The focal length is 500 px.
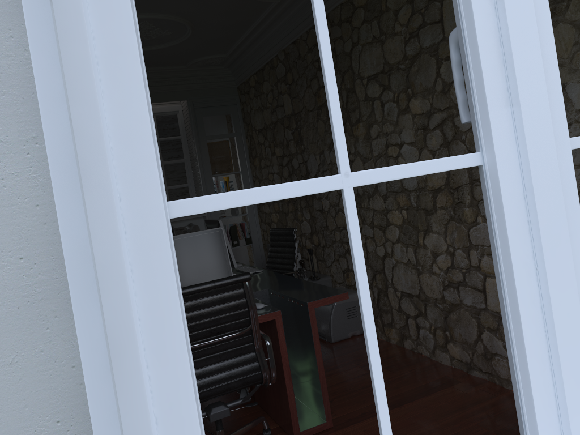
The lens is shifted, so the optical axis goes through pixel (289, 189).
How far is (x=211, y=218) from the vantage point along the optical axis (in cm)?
635

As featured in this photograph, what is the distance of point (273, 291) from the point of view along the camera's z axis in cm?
331

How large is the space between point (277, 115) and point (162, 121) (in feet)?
5.96

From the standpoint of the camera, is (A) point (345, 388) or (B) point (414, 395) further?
(A) point (345, 388)

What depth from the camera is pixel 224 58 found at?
233 inches

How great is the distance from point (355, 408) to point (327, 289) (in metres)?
0.74

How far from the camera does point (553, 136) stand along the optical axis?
877mm

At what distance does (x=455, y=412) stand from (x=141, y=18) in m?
3.70

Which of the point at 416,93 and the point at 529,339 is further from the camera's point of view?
the point at 416,93

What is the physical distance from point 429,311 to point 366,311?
3.03 m

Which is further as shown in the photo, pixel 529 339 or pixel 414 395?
pixel 414 395

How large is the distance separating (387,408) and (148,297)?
1.33ft

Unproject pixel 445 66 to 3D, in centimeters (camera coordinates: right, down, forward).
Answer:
(95, -75, 306)

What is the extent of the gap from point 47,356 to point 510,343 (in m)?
0.73

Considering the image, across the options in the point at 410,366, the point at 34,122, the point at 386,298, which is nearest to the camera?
the point at 34,122

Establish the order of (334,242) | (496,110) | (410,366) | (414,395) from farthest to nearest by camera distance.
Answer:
(334,242) > (410,366) > (414,395) > (496,110)

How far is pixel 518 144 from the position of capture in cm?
86

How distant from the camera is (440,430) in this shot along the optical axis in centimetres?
265

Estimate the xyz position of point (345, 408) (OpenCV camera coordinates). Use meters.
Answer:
(0.34, 1.34, 3.07)

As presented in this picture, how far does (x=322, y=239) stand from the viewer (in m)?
4.97

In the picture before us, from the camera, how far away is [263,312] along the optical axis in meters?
2.78

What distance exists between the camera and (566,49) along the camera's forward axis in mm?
2337

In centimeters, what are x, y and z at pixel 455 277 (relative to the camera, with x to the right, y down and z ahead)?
(108, 57, 327)
